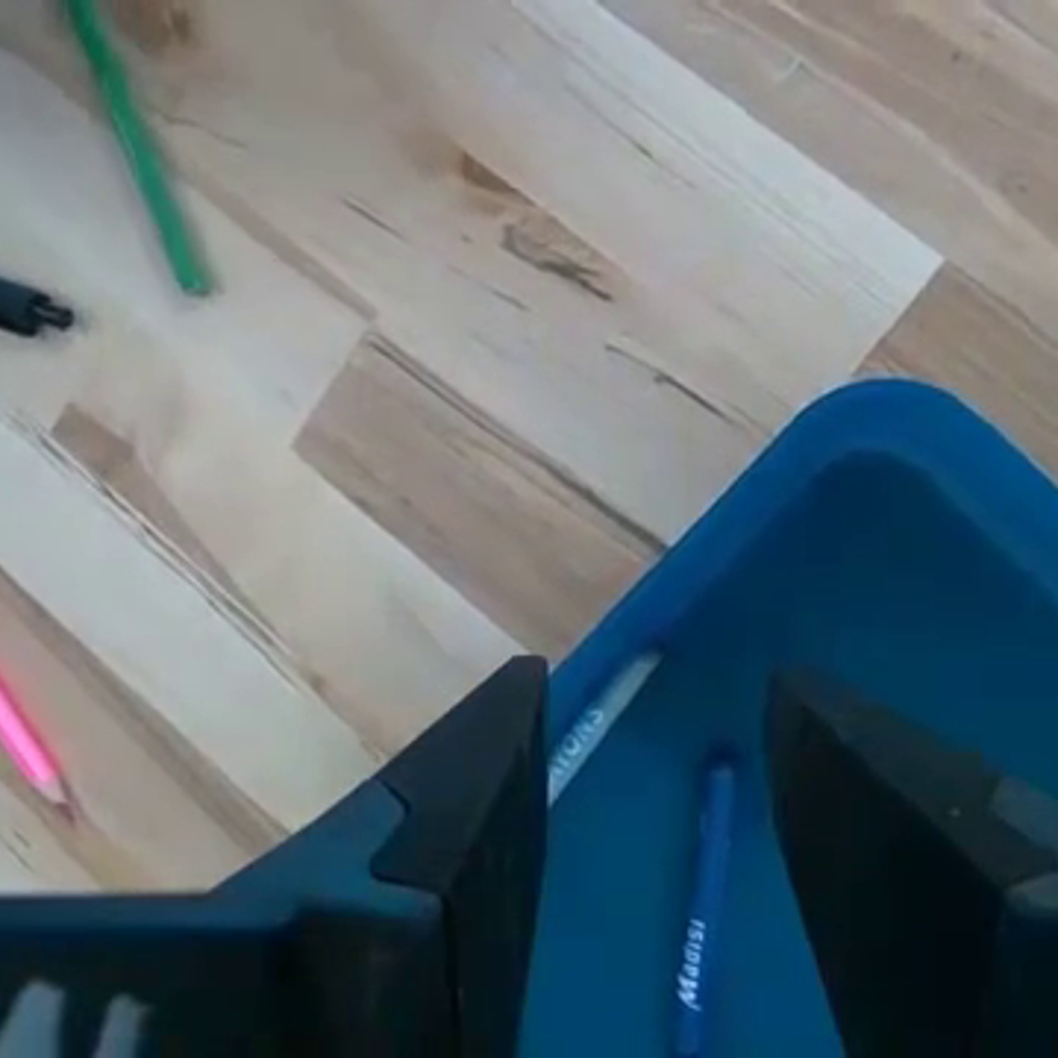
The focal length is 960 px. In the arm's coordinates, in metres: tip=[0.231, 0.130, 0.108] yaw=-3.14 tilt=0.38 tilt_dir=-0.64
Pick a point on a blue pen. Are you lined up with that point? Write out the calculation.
Blue pen: pixel (718, 777)
Going straight down, the gripper lands at: (782, 550)
Gap right in the picture: about -0.013 m
Gap up in the picture: about -0.055 m
Picture right, in the arm's axes = (cos(yaw), sin(yaw)) = (cos(-3.14), sin(-3.14)) = (-1.000, -0.002)
Picture up, in the arm's axes = (-sin(yaw), cos(yaw)) = (0.002, -1.000)
Move = gap right * picture right + gap up * picture up = -0.013 * (-1.000, -0.002) + (-0.055) * (0.002, -1.000) = (0.013, 0.055) m
Goal = tip + move = (0.231, 0.130) + (0.013, 0.055) = (0.244, 0.185) m
Distance to move = sqrt(0.013^2 + 0.055^2) = 0.057 m
Lined up (within 0.02 m)? 0.057 >= 0.02, so no
